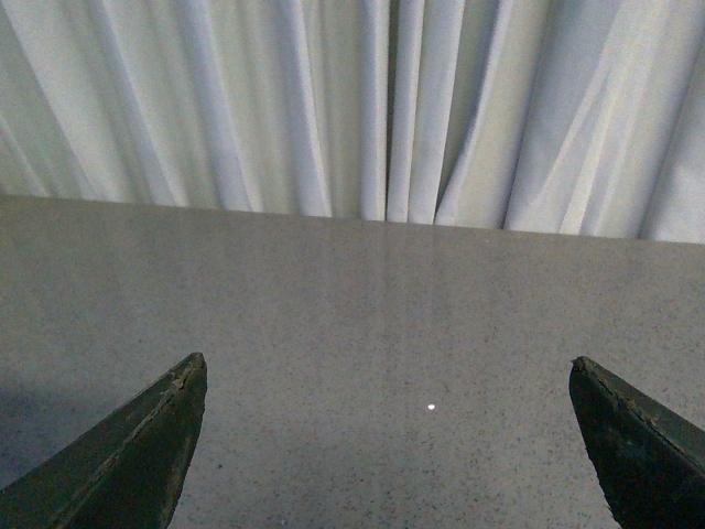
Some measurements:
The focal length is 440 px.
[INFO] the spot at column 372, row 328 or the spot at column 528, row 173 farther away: The spot at column 528, row 173.
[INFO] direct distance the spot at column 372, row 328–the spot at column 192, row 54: 17.8 inches.
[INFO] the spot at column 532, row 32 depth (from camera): 19.3 inches.
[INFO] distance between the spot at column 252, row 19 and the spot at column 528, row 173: 16.2 inches.
